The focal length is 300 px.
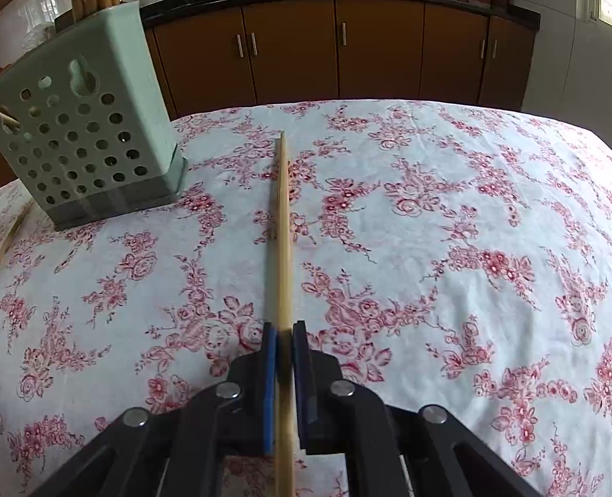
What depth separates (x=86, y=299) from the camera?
0.461ft

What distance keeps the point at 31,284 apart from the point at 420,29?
1480 millimetres

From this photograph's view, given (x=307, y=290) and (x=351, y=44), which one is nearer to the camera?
(x=307, y=290)

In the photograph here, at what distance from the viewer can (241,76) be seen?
1.099m

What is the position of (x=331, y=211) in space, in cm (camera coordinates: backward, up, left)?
(-17.8, 2.2, -1.5)

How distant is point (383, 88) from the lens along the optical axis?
47.76 inches

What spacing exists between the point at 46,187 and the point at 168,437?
8.12 inches

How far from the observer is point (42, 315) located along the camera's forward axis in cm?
13.3

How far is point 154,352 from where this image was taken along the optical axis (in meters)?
0.122

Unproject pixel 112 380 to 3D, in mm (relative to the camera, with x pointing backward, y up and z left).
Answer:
(-110, -63, 91)

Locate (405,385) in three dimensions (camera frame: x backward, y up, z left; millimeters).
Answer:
(-110, -56, -42)

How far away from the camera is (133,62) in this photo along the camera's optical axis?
0.409ft

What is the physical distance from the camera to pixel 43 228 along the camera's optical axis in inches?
7.44

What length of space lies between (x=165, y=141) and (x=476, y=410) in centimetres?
23.5

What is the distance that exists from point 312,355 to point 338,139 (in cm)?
18.9

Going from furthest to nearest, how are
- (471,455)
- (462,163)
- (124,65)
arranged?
(462,163)
(124,65)
(471,455)

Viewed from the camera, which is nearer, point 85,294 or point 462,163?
point 85,294

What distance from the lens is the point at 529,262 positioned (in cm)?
14.6

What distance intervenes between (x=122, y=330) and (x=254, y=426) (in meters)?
0.102

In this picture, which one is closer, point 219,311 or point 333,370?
point 333,370

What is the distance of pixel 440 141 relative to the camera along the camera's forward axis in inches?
9.30

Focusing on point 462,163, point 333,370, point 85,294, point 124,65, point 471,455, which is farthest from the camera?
point 462,163

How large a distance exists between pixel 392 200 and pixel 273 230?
3.08 inches
